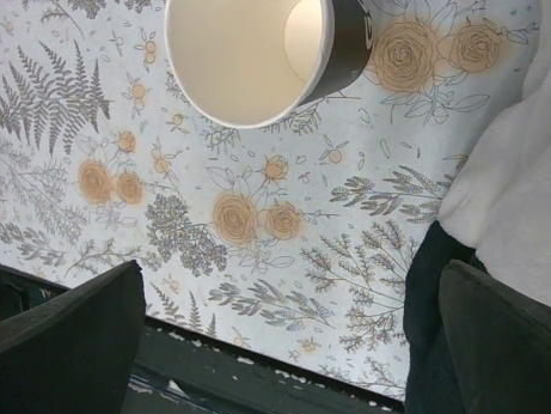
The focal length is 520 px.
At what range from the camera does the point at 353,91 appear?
0.33 meters

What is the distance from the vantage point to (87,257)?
19.34 inches

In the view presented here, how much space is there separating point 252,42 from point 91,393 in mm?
239

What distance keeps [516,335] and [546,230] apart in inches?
3.36

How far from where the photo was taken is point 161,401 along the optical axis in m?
0.48

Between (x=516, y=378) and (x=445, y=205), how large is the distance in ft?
0.60

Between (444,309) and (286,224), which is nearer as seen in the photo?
(444,309)

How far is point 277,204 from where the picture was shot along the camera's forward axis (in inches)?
14.83

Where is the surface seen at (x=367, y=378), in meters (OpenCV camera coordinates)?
(0.067, 0.125, 0.375)

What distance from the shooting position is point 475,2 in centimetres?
28.4

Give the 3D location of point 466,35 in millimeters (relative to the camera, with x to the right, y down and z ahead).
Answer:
(109, -98, 290)

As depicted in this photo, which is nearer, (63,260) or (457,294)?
(457,294)

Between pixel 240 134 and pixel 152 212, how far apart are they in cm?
11.4

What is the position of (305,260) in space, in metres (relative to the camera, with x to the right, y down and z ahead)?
(0.022, 0.039, 0.376)

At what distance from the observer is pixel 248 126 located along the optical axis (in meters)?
0.24

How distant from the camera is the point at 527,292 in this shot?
176 mm

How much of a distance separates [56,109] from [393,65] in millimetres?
306

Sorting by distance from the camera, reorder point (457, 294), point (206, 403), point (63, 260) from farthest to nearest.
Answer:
point (63, 260), point (206, 403), point (457, 294)

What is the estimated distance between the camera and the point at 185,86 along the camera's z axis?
25.7cm

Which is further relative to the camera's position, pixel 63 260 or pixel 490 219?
pixel 63 260

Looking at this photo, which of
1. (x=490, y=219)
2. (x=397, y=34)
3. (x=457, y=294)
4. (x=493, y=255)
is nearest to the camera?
(x=457, y=294)

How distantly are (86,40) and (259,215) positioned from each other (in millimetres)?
208

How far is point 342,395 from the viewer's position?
38.6 cm
